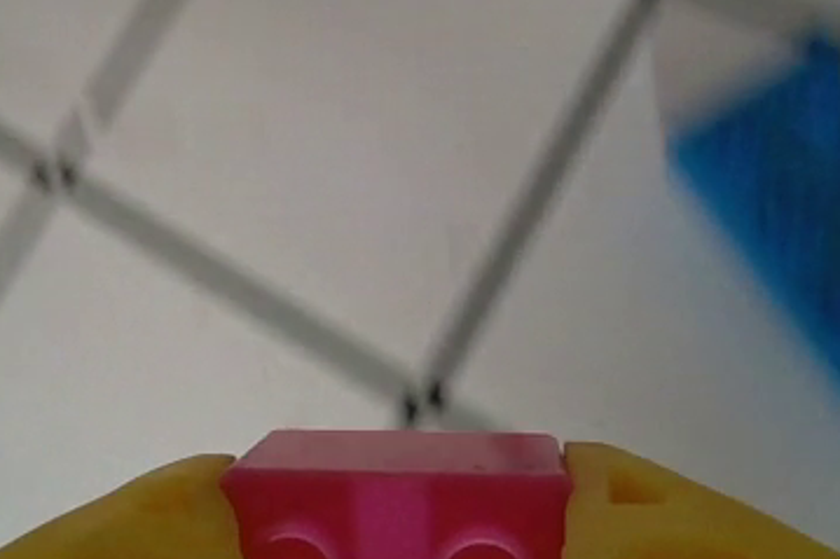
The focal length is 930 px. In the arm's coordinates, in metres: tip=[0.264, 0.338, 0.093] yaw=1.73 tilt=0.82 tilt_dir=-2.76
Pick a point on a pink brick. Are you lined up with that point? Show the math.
Pink brick: at (396, 546)
Going straight down, the gripper lands at: (506, 498)
Error right in the picture ≈ 0.006 m, ignoring height (the point only appears left of the landing spot because of the viewpoint)
Error up in the picture ≈ -0.002 m
Picture right, in the arm's axes = (cos(yaw), sin(yaw)) = (cos(1.73), sin(1.73)) = (-0.159, 0.987)
Picture up, in the arm's axes = (-sin(yaw), cos(yaw)) = (-0.987, -0.159)
Move = error right × picture right + error up × picture up = 0.006 × (-0.159, 0.987) + (-0.002) × (-0.987, -0.159) = (0.001, 0.006) m
Target = tip + move = (0.264, 0.338) + (0.001, 0.006) = (0.265, 0.344) m
Distance to move = √(0.001² + 0.006²) = 0.006 m
Lined up (within 0.02 m)? 0.006 < 0.02, so yes
